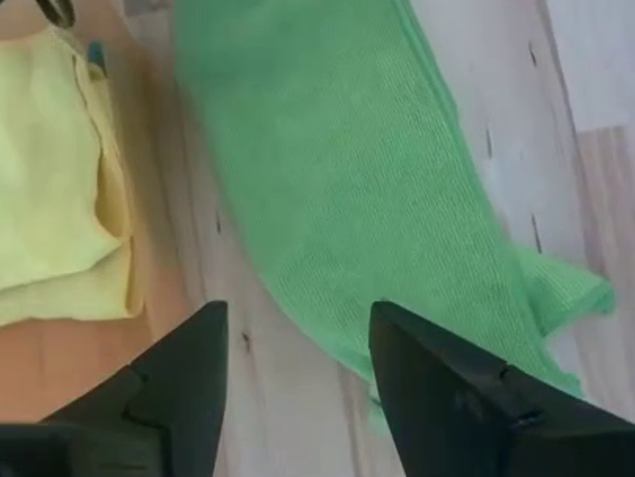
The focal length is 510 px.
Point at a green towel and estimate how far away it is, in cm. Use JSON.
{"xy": [314, 82], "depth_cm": 31.2}
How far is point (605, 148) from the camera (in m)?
0.277
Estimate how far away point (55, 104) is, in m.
0.301
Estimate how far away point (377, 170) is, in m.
0.297
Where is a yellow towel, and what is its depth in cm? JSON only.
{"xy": [21, 182], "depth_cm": 32.4}
